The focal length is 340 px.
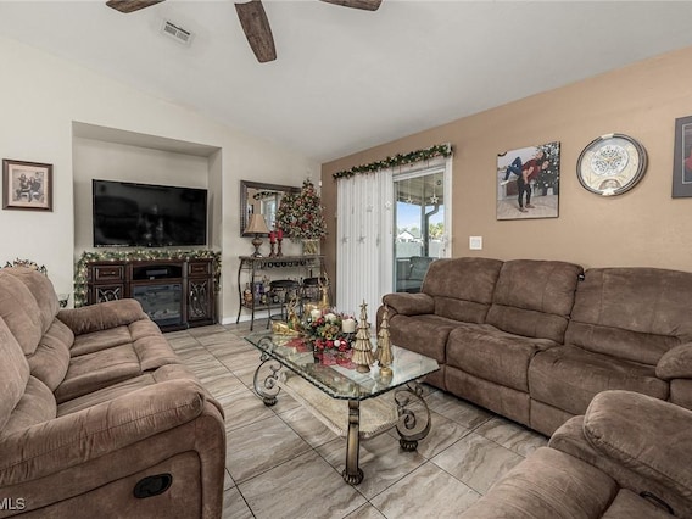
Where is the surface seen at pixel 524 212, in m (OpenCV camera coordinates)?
(1.64, -0.43, 3.22)

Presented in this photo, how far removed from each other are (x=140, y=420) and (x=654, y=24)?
3.54 metres

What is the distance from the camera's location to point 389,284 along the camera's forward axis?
4.65m

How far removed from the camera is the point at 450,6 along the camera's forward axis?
93.3 inches

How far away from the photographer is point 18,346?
135cm

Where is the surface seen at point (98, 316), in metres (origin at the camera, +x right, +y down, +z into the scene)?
(-1.96, 0.45, 2.60)

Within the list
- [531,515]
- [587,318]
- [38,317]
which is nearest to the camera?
[531,515]

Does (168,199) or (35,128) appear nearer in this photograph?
(35,128)

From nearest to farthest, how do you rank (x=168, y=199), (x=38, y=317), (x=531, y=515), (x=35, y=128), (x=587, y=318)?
(x=531, y=515) → (x=38, y=317) → (x=587, y=318) → (x=35, y=128) → (x=168, y=199)

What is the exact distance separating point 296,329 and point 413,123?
274cm

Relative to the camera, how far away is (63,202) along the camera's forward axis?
3684mm

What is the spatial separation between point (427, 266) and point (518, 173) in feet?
4.73

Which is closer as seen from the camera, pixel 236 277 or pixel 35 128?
pixel 35 128

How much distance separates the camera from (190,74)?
3.62 meters

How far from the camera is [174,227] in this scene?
4619mm

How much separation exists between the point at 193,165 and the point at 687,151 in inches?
212

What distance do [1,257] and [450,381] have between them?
4.49 metres

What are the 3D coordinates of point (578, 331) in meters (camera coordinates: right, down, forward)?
(1.65, 0.52, 2.50)

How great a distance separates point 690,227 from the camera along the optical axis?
2.42 m

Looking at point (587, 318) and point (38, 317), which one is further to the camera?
point (587, 318)

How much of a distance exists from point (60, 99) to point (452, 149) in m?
4.32

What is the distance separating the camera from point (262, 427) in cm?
223

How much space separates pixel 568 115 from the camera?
116 inches
